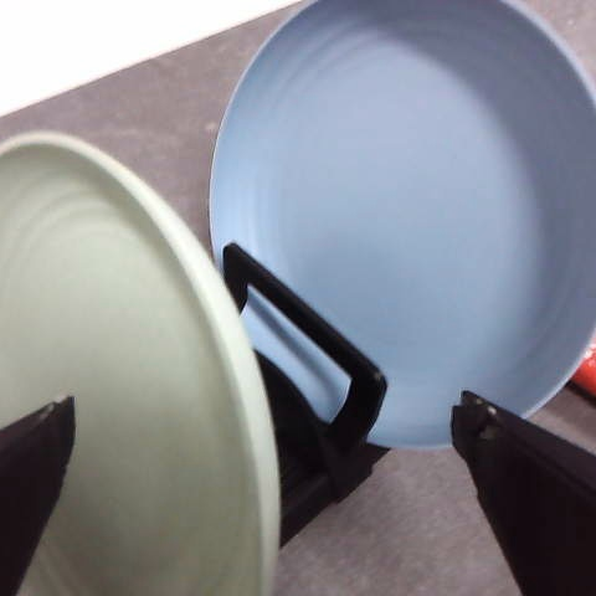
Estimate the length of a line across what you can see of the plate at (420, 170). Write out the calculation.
Real size ≈ 19.2 cm
Edge pixels: (285, 23), (573, 369)
Size in pixels = sqrt((573 - 285)^2 + (369 - 23)^2) = 450 px
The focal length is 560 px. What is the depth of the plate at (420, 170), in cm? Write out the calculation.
Depth = focal length * real size / size in pixels = 560 * 19.2 / 450 = 23.9 cm
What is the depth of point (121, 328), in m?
0.170
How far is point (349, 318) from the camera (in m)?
0.280
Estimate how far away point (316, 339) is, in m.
0.259
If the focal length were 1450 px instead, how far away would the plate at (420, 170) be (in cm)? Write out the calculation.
Depth = focal length * real size / size in pixels = 1450 * 19.2 / 450 = 61.9 cm
